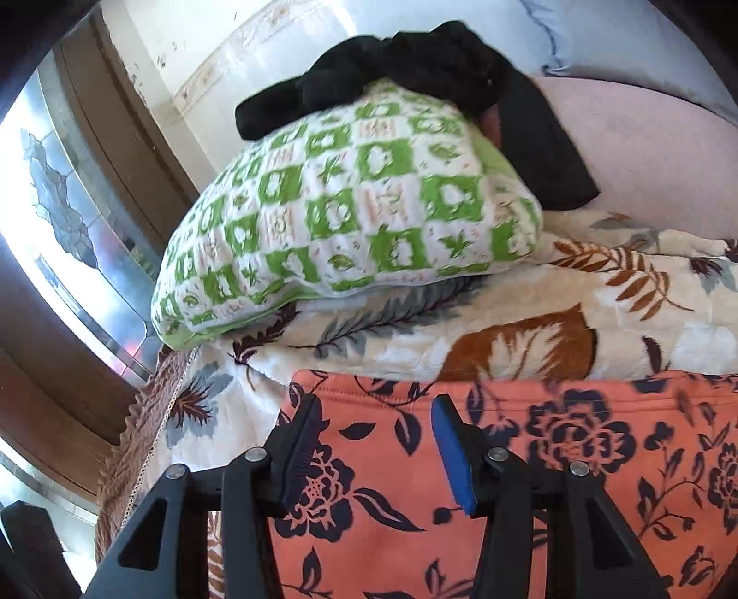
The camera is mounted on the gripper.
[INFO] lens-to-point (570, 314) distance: 8.0in
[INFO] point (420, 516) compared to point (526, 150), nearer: Point (420, 516)
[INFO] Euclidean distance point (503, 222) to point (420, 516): 8.2in
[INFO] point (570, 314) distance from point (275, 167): 11.7in
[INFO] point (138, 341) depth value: 24.0in
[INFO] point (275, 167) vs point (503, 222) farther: Point (275, 167)
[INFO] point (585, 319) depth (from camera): 7.6in
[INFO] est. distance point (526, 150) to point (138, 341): 37.8in
